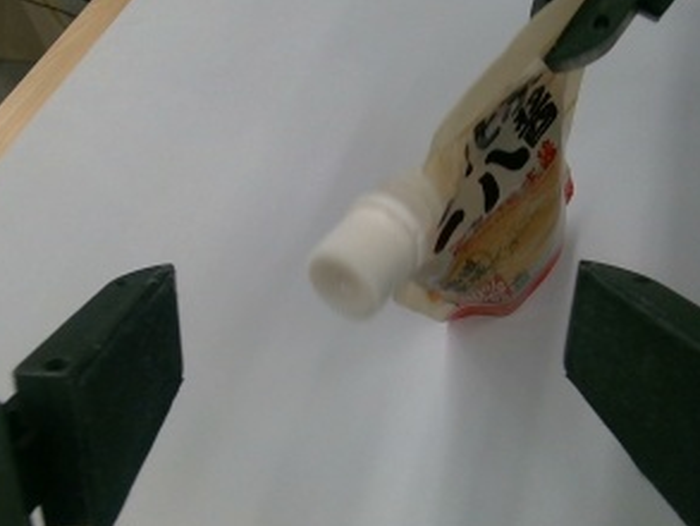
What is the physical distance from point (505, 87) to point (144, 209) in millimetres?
263

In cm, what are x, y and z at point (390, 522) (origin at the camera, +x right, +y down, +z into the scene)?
(1.6, 10.2, 20.4)

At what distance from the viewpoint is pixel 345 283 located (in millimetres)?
101

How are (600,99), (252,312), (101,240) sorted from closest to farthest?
(252,312), (600,99), (101,240)

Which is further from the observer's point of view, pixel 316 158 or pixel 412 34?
pixel 412 34

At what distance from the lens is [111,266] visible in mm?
300

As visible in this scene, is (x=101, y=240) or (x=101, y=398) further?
(x=101, y=240)

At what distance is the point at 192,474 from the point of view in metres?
0.23

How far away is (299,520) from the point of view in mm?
210

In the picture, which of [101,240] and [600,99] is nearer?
[600,99]

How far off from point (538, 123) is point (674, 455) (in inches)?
3.11

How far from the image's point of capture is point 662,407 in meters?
0.08

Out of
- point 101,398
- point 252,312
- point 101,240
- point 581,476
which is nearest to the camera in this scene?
point 101,398

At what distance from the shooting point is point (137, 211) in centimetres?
31.8

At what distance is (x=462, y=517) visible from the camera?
0.655ft

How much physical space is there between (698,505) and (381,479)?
0.15m

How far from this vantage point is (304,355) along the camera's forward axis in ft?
0.81

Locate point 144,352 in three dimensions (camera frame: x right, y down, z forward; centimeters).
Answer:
(-3.3, 1.4, 8.0)

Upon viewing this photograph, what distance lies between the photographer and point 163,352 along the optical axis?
0.286 feet

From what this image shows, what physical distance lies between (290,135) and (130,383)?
0.877ft

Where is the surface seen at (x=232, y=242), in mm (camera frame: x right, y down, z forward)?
(-66, -12, 290)

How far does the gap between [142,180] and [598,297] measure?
30.4cm

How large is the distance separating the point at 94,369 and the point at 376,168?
9.66 inches
